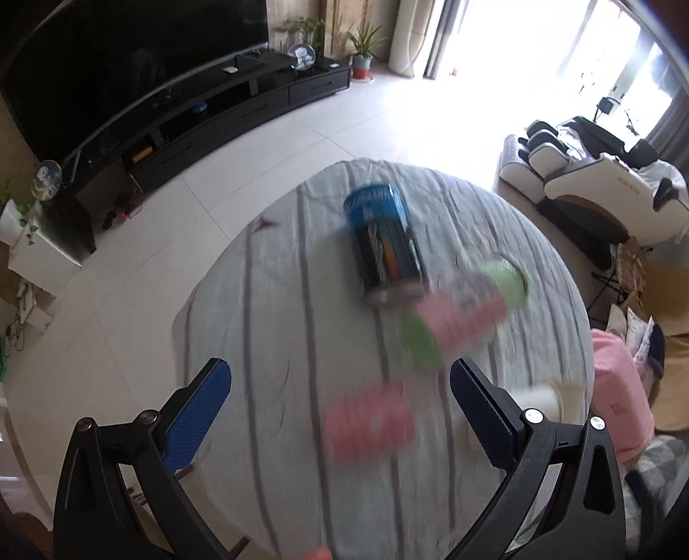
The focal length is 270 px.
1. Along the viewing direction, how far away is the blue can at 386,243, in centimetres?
Approx. 22.5 centimetres.
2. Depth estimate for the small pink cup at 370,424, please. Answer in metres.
Approx. 0.172 metres.
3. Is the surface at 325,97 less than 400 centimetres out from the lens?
Yep.
